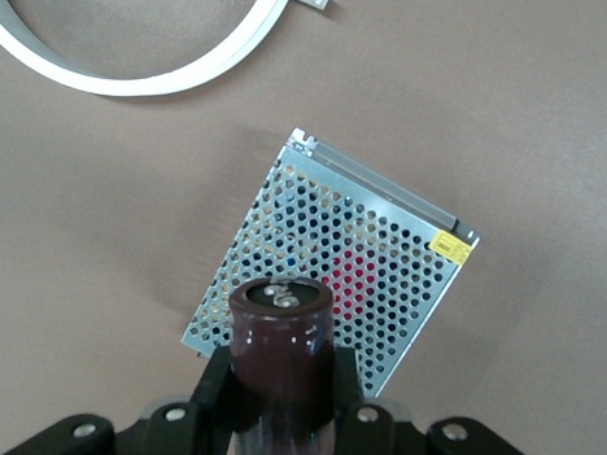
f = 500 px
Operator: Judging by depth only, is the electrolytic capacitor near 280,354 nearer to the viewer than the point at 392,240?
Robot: yes
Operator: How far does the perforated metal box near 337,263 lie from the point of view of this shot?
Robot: approx. 24 centimetres
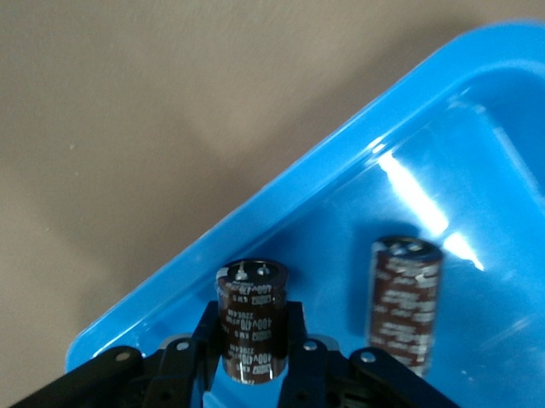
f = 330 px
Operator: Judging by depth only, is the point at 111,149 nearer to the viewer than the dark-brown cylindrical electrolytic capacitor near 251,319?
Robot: no
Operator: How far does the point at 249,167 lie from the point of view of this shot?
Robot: approx. 16 centimetres
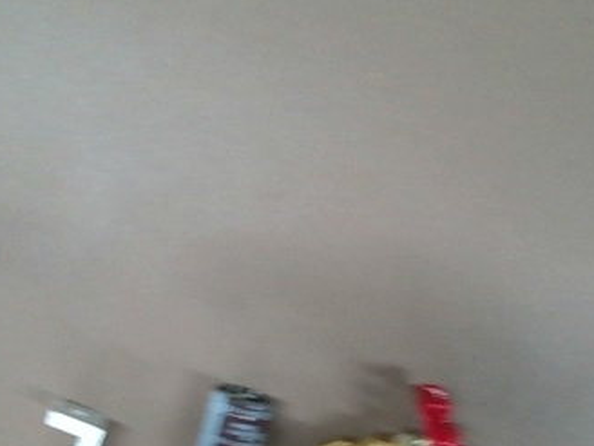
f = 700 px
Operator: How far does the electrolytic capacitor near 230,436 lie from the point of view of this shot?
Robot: approx. 32 centimetres
